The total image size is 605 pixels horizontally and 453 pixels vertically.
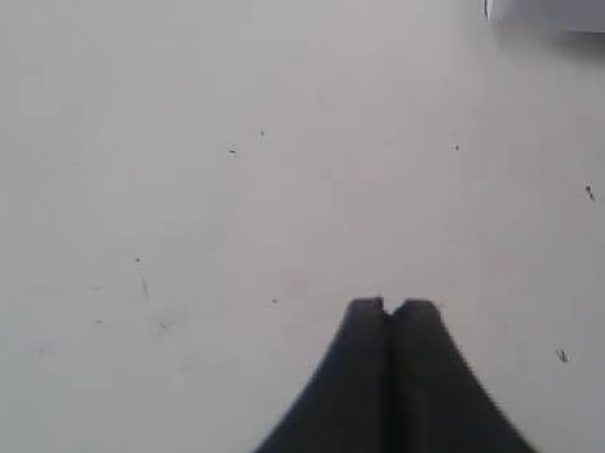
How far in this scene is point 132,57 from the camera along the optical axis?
1.178 feet

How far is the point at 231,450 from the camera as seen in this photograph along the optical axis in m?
0.236

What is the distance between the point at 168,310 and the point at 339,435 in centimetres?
19.2

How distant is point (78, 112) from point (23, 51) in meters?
0.052

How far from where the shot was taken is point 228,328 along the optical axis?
263 mm

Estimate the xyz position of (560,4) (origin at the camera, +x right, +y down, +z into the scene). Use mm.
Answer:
(110, -95, 328)

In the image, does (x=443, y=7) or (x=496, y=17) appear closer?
(x=496, y=17)

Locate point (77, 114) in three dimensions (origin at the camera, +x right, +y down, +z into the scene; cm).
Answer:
(-9.1, -4.6, 33.4)

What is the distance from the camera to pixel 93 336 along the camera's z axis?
0.263 metres

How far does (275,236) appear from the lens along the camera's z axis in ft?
0.949

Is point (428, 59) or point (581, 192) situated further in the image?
point (428, 59)

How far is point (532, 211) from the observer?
0.297 metres

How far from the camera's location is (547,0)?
327 mm

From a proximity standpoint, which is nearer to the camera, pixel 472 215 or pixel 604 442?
pixel 604 442

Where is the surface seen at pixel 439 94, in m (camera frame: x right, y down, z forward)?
(0.060, -0.057, 0.343)

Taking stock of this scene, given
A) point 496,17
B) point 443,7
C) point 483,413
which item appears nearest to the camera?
point 483,413

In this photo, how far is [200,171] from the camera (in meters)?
0.311

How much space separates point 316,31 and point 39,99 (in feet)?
0.411

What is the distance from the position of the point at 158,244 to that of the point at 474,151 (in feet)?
0.420

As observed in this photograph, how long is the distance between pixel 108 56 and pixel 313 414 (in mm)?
302

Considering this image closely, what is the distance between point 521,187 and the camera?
1.001ft

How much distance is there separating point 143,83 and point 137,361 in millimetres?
137

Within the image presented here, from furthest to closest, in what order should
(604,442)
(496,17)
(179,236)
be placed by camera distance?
(496,17) > (179,236) > (604,442)
